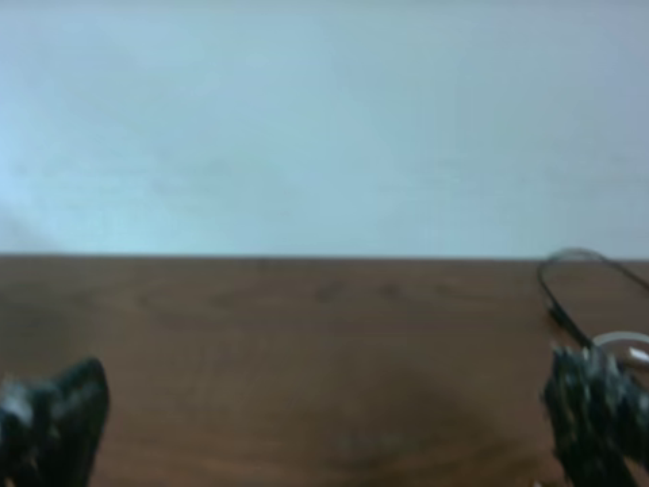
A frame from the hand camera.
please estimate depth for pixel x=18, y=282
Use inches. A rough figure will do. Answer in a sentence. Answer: Pixel x=18, y=282 appears at a camera distance of 24 in.
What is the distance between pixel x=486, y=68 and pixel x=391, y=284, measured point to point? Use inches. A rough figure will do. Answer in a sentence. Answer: The direct distance between pixel x=486, y=68 and pixel x=391, y=284 works out to 12 in.
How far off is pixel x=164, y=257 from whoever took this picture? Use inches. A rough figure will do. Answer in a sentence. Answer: Pixel x=164, y=257 sits 26 in from the camera.
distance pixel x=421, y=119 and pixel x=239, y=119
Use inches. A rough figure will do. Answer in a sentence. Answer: The distance from pixel x=421, y=119 to pixel x=239, y=119 is 9 in.
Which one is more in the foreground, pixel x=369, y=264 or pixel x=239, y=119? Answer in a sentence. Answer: Pixel x=369, y=264 and pixel x=239, y=119 differ in depth, and the closer of them is pixel x=239, y=119.
